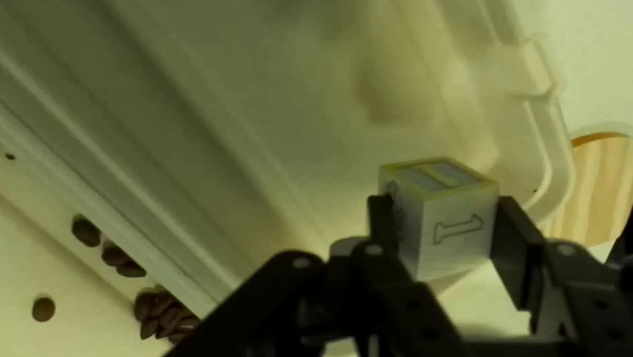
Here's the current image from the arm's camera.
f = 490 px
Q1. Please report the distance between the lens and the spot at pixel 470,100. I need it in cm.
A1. 20.8 centimeters

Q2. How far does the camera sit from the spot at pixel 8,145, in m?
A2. 0.138 meters

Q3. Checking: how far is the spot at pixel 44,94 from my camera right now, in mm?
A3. 133 millimeters

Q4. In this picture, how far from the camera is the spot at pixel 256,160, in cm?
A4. 19.6 centimeters

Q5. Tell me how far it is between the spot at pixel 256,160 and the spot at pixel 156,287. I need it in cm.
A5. 7.0 centimeters

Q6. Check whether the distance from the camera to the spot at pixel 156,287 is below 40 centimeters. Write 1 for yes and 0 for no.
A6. 1

